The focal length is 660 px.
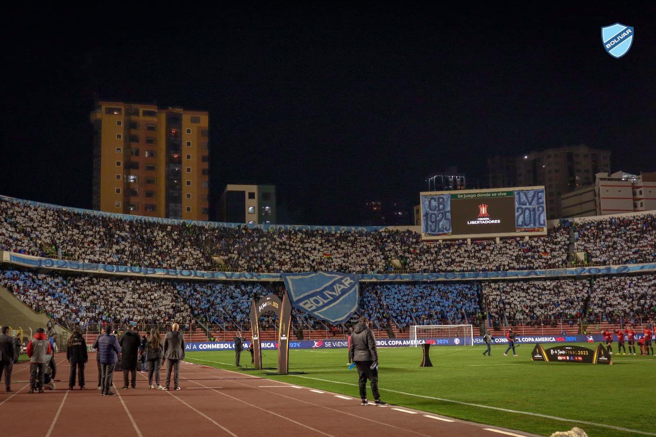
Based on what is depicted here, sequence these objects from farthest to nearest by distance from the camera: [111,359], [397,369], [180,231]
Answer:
[180,231] > [397,369] > [111,359]

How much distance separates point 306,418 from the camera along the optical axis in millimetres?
13008

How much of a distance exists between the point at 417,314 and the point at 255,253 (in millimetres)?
19677

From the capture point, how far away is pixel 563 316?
68.2m

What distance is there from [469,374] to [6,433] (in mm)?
18808

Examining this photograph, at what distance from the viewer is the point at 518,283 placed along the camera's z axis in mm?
75438

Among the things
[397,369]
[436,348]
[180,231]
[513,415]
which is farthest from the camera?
[180,231]

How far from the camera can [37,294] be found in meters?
54.0

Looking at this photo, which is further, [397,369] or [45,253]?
[45,253]

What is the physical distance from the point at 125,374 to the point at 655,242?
218 feet

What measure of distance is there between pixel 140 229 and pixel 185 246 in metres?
5.13

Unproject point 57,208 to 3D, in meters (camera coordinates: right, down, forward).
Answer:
(-26.60, -1.03, 64.56)

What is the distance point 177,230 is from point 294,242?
13.9 meters

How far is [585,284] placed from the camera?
7275cm

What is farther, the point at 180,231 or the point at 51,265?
the point at 180,231

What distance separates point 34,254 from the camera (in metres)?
56.5

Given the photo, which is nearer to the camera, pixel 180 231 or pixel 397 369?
pixel 397 369

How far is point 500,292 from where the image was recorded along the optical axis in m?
74.5

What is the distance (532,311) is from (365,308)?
58.6ft

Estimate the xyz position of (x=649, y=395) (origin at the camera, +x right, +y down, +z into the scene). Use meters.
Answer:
(8.35, 4.61, 17.05)

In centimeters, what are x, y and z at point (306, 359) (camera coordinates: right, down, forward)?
(-128, 854, 3978)

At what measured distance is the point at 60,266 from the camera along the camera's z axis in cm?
5772

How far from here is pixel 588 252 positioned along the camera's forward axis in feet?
245
